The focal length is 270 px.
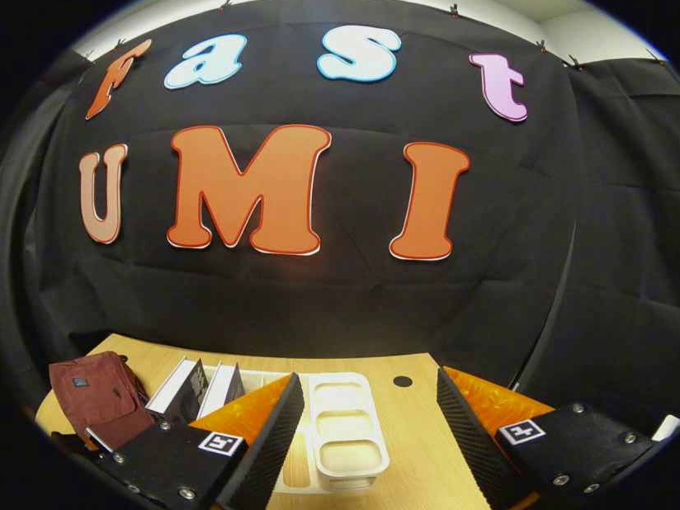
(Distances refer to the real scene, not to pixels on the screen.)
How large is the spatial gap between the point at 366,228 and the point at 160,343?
2.396 feet

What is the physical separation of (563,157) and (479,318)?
670 millimetres

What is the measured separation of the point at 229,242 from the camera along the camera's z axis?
0.53m

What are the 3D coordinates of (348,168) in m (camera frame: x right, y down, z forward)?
(0.016, -0.200, 0.515)

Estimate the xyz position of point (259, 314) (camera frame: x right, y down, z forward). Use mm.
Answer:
(-202, 165, 623)

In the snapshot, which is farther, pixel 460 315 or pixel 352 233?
pixel 460 315

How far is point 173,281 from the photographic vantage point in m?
0.56

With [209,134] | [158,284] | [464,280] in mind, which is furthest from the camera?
[464,280]

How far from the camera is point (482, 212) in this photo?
589mm

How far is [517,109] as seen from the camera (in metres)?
0.52

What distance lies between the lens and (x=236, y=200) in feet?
1.65

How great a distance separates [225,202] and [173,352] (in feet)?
1.80

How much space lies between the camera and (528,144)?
0.55m

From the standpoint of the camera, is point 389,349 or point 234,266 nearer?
point 234,266

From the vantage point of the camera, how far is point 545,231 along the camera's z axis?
2.088ft

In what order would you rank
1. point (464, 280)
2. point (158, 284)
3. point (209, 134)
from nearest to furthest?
point (209, 134)
point (158, 284)
point (464, 280)

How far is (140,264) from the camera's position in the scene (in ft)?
1.73

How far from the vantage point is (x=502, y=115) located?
0.52 metres

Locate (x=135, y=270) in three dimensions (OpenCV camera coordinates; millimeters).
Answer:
(-529, 41, 530)

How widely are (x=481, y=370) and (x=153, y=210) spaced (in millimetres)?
1164

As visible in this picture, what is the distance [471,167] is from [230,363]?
2.841 ft

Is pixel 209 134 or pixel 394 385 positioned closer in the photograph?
pixel 209 134

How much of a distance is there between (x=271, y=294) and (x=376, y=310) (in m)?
0.27
